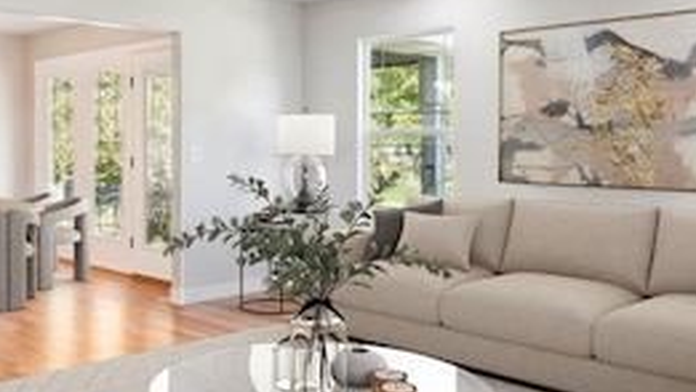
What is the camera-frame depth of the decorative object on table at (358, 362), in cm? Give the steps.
Opposite edges: (330, 365), (386, 365)
Physical span across the view ≈ 19.1 cm
Span in the image = 386 - 330 = 56 px
Focal length ≈ 790 px
Distance = focal length * physical span / span in the image = 790 * 19.1 / 56 = 269.4 cm
